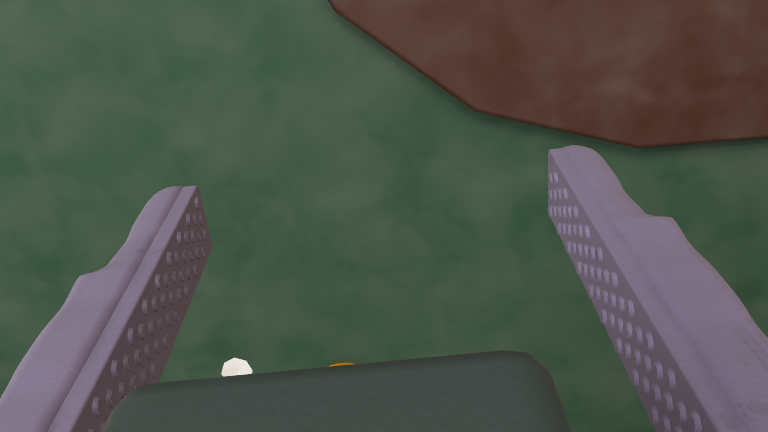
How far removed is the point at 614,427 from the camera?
1.852ft

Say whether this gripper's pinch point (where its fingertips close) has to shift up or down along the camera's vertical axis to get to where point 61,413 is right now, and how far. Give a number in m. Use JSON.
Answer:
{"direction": "down", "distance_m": 0.031}

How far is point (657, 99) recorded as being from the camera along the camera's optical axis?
0.429 m

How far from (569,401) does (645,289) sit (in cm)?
47.2

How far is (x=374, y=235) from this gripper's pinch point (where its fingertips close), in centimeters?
31.4

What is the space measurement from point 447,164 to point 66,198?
25.0 centimetres

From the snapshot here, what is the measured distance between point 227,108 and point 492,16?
0.169 metres

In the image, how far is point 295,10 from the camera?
1.357ft

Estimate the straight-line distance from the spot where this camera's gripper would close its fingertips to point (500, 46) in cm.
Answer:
27.1

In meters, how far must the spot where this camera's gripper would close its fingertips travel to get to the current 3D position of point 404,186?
0.298

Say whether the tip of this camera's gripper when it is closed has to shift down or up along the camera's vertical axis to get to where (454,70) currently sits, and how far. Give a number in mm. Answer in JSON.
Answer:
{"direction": "up", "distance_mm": 82}

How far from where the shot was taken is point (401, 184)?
1.526ft

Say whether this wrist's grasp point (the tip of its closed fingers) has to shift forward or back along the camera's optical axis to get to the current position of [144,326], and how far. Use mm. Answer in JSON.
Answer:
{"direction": "back", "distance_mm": 46}

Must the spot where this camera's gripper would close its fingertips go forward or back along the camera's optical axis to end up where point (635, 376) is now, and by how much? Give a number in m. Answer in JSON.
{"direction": "back", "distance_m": 0.056}

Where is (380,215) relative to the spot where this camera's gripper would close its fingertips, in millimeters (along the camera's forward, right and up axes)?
(307, 0, -4)

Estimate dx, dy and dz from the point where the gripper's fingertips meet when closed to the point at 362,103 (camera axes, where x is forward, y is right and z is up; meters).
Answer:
(0.271, -0.011, 0.065)

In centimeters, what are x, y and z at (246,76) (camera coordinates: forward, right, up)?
(43.1, -8.3, 8.4)

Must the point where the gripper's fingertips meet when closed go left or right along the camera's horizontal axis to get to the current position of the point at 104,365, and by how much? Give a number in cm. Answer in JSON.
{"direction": "left", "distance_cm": 4.0}

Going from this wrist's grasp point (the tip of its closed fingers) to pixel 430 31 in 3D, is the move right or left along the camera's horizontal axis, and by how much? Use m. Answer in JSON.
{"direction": "right", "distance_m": 0.029}

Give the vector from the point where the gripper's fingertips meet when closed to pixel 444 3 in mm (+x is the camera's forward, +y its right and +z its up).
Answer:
(233, 36, 116)
